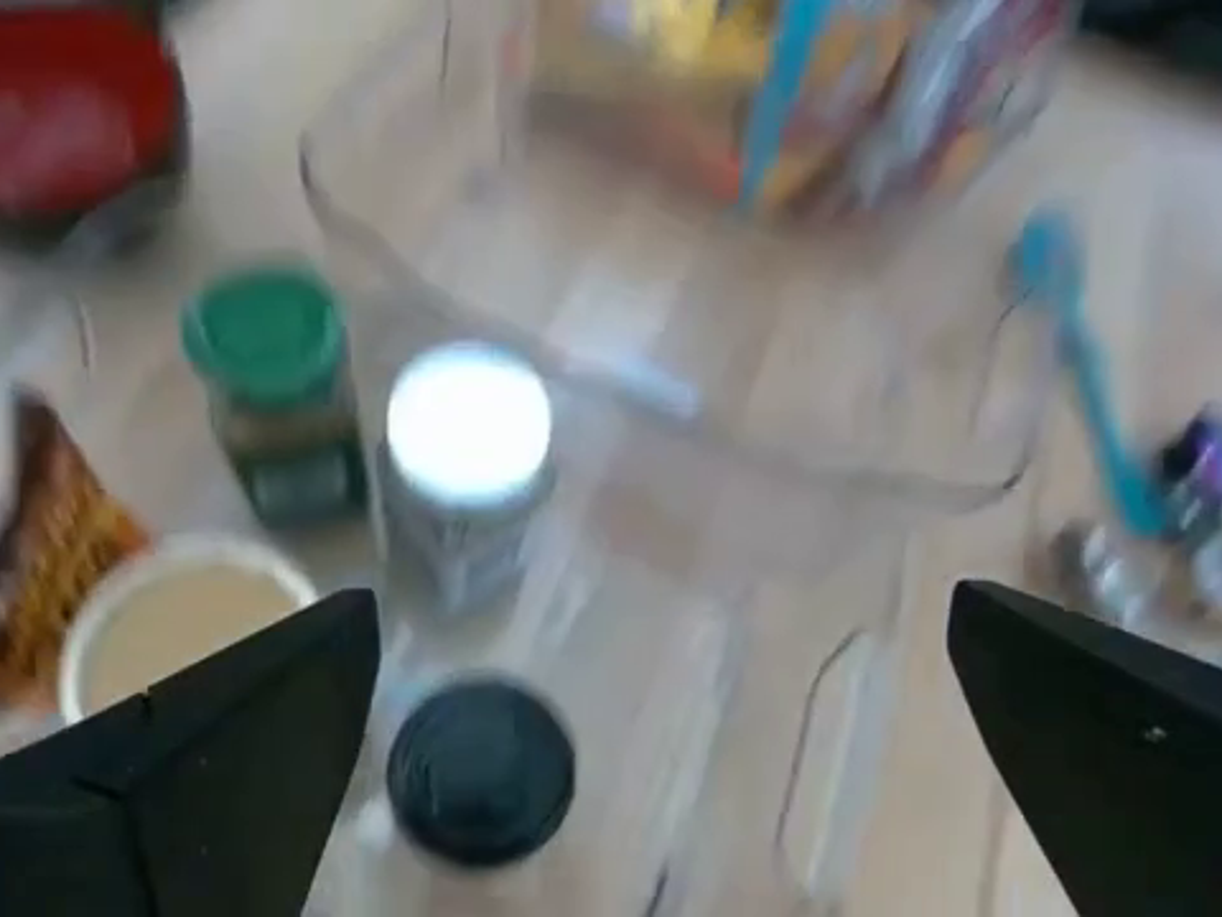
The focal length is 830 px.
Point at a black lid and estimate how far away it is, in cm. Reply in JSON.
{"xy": [482, 755], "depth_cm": 19.3}
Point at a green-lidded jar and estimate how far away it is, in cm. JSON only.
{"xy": [260, 327], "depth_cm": 22.7}
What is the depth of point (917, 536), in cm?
36.0
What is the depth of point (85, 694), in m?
0.18
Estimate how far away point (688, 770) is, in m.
0.30
